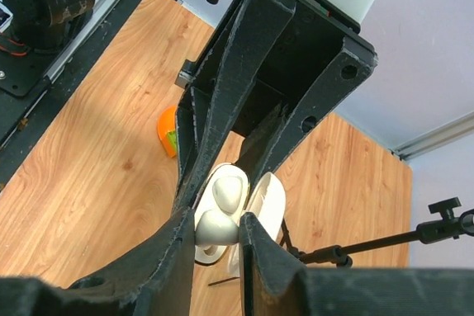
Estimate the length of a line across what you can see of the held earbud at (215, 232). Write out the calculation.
Physical size ≈ 1.5 cm
Edge pixels: (214, 209), (217, 245)
Size in pixels = sqrt((217 - 214)^2 + (245 - 209)^2) = 36 px
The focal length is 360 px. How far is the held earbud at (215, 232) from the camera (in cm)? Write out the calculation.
Distance = focal length * physical size / size in pixels = 360 * 1.5 / 36 = 15.0 cm
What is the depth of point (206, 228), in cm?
13.8
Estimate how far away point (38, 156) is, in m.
0.45
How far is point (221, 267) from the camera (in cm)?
52.6
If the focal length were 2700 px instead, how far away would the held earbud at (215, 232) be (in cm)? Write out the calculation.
Distance = focal length * physical size / size in pixels = 2700 * 1.5 / 36 = 112.5 cm
